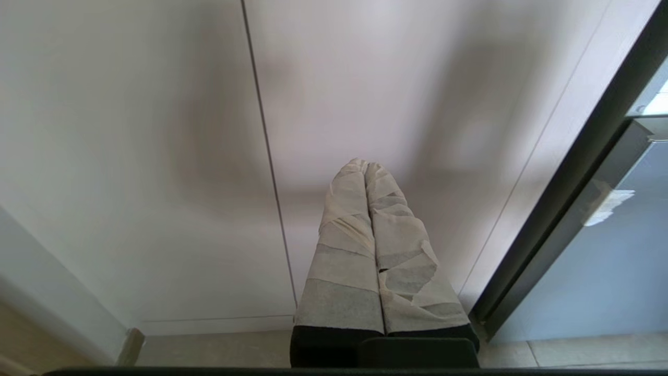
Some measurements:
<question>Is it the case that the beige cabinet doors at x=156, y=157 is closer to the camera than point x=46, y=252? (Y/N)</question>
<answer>Y</answer>
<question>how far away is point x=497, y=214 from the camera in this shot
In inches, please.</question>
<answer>About 28.1in</answer>
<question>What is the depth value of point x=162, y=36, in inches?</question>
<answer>About 16.0in</answer>
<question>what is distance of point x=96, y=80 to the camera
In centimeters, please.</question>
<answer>About 43.7cm</answer>
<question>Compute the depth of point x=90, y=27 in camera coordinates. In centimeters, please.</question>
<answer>About 39.4cm</answer>
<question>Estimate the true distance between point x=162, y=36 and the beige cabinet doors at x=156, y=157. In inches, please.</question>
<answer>About 7.7in</answer>
